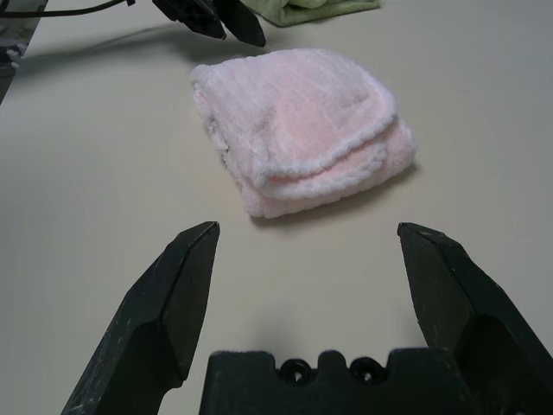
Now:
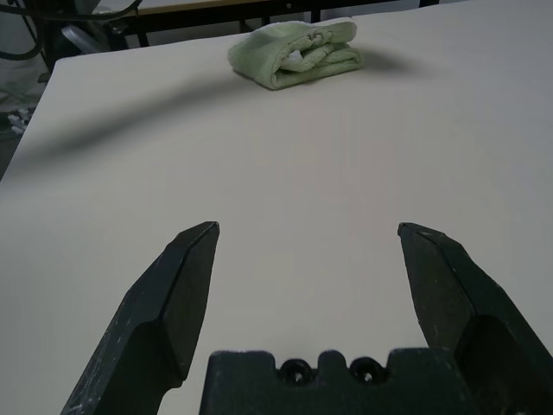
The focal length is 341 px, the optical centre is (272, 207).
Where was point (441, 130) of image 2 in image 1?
[453, 76]
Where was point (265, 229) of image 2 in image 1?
hidden
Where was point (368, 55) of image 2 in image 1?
out of view
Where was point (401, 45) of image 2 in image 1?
out of view
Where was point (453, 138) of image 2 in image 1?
[463, 84]
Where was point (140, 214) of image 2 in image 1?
[138, 143]
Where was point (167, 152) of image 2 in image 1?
[167, 84]
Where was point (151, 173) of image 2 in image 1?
[151, 104]
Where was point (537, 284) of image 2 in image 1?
[526, 227]
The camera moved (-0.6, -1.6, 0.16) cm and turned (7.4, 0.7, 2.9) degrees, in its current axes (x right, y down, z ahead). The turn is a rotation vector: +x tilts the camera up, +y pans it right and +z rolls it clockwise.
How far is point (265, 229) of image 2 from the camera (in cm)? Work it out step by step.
In image 1: hidden, so can't triangulate
Depth ~ 25.0 cm
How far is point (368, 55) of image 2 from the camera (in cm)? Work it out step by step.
In image 1: out of view, so can't triangulate
Depth ~ 54.7 cm
